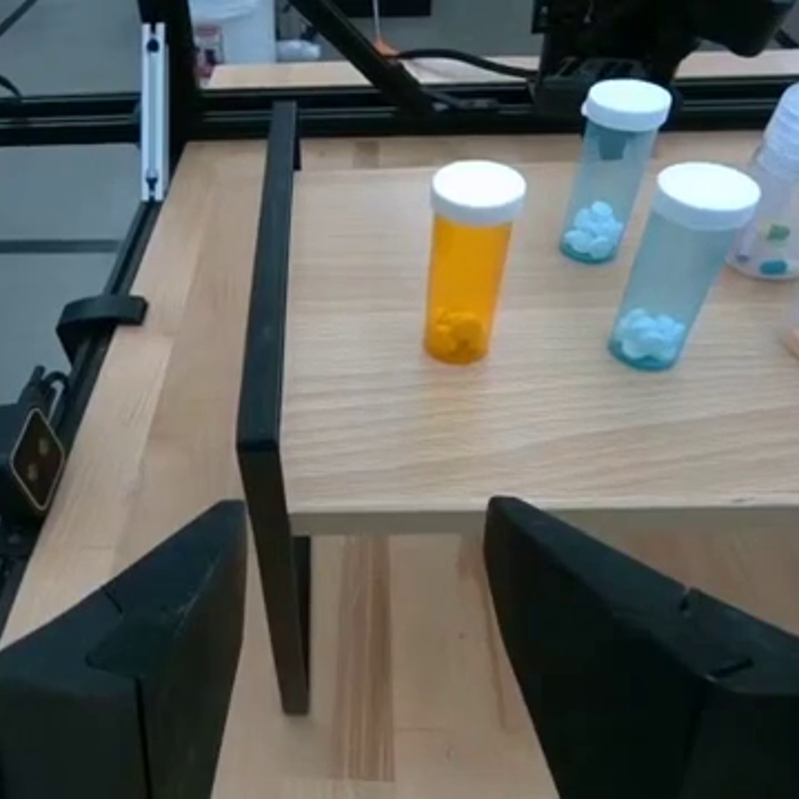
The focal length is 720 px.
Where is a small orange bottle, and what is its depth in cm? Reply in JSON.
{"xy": [478, 187], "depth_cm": 20.4}
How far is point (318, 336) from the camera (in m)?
0.25
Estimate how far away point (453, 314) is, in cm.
22.8
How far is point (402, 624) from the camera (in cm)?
32.9
